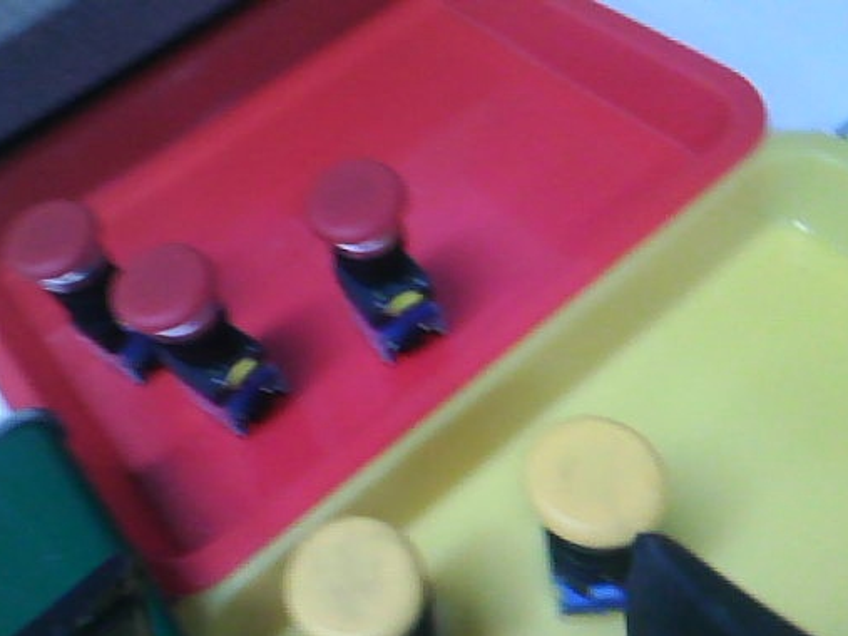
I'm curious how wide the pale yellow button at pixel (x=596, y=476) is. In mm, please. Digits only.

36

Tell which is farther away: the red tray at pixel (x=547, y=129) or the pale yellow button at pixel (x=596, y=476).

red tray

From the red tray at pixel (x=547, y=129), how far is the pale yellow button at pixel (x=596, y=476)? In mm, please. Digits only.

229

